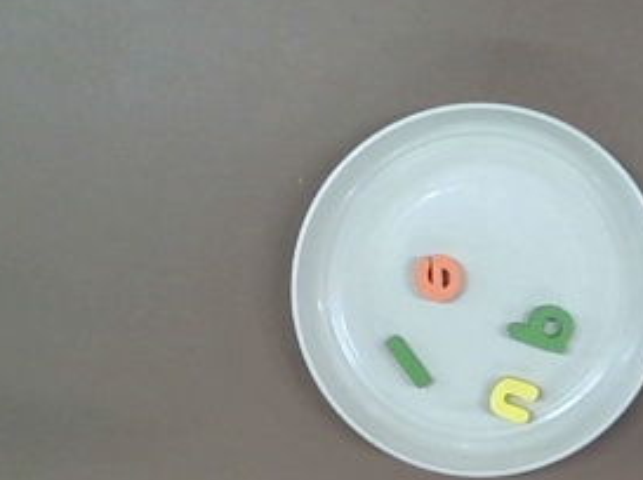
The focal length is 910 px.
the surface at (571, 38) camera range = 480 mm.
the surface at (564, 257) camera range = 479 mm.
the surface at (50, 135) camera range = 538 mm.
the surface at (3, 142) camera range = 544 mm.
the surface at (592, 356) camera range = 477 mm.
